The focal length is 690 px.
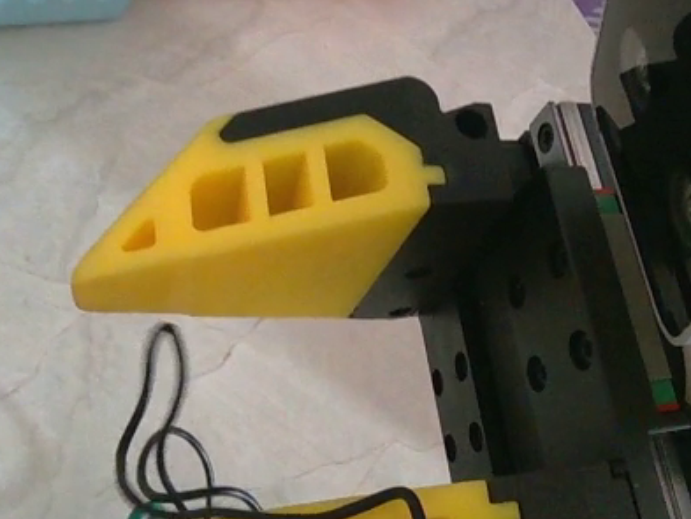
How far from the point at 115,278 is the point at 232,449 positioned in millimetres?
182

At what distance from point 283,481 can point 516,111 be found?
308 mm

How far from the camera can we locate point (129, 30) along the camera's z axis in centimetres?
34.4

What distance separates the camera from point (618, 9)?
8.0 cm

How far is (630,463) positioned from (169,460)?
0.210 metres

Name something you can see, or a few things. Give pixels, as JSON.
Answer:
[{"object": "black cable", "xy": [419, 512]}]

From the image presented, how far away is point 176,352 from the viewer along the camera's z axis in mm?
290

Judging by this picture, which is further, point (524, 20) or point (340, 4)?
point (524, 20)

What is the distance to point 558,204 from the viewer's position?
0.114 m

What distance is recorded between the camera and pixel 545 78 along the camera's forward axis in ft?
1.688

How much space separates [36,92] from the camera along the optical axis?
308 mm

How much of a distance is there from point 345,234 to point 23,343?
19.0cm

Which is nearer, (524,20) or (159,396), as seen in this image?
(159,396)

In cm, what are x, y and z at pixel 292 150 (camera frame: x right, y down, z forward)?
(-0.9, -1.8, 12.0)

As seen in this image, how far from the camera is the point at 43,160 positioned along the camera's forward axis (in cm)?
29.7

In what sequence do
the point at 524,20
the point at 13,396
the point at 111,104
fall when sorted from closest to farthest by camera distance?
the point at 13,396 → the point at 111,104 → the point at 524,20

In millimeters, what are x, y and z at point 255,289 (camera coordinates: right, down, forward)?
(-17, 6, 133)

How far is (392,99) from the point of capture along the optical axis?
0.402 feet
